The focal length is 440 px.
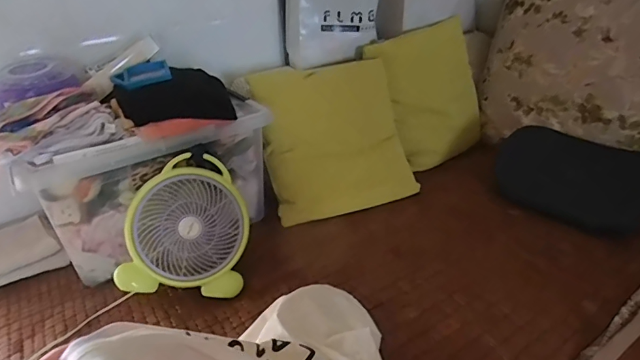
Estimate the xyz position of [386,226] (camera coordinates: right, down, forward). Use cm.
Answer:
(15.8, 11.0, 103.4)

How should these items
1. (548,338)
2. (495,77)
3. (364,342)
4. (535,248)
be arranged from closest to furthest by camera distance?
(364,342) < (548,338) < (535,248) < (495,77)

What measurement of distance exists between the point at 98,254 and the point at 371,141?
0.713 metres

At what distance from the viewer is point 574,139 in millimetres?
1217

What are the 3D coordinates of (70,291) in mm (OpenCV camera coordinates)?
(-490, 220, 863)

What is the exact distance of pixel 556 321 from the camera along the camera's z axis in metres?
0.763

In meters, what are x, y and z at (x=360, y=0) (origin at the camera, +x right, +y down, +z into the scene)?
(0.110, -0.486, 1.185)

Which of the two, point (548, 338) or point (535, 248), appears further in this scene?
point (535, 248)

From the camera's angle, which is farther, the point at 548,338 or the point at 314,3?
the point at 314,3

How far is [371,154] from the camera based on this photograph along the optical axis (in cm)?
118.5

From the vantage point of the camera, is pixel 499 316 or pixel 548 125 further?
pixel 548 125

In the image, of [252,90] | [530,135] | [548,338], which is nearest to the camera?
[548,338]

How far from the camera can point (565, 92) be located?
1250 mm

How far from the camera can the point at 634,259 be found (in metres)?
0.918

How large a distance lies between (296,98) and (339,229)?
0.358 m

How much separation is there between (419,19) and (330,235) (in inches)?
31.56

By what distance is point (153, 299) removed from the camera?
0.820 metres

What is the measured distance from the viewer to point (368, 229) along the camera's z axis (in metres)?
1.014

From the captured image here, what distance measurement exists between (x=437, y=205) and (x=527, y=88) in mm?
553

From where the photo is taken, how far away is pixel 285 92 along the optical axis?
3.615 ft

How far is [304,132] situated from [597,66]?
0.799 metres

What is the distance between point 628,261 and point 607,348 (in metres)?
0.251

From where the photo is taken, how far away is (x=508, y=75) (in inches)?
54.28
